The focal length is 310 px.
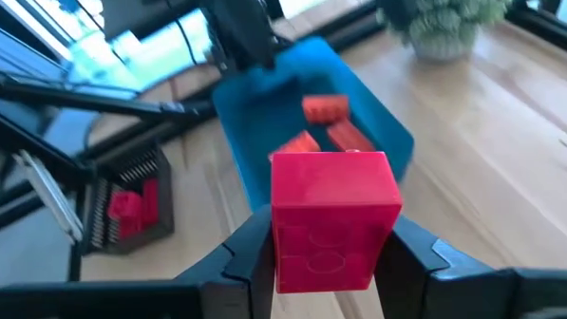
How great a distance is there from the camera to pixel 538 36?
422 mm

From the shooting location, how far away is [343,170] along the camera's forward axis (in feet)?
0.264

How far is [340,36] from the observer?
0.546 meters

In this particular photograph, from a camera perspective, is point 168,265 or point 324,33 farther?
point 324,33

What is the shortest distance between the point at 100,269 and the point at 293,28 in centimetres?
54.1

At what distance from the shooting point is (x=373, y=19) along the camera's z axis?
54.3 cm

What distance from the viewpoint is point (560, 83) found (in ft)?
1.226

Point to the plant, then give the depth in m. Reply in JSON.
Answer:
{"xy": [447, 15], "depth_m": 0.359}

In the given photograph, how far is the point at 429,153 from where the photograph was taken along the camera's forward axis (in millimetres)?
377

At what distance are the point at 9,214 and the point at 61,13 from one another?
3325 millimetres

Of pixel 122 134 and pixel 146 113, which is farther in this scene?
pixel 122 134

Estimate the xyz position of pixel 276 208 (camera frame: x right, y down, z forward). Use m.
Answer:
(-0.002, 0.012, 0.074)

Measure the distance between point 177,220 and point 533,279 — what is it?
17.64 inches

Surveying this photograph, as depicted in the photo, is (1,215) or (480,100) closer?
(480,100)

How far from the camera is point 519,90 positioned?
0.386 metres

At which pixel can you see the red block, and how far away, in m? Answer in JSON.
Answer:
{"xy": [332, 220], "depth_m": 0.076}

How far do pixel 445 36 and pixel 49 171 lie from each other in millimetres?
613

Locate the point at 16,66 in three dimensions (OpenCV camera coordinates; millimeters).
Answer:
(-2112, -732, 2473)

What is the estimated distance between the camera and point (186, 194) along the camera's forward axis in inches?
18.28
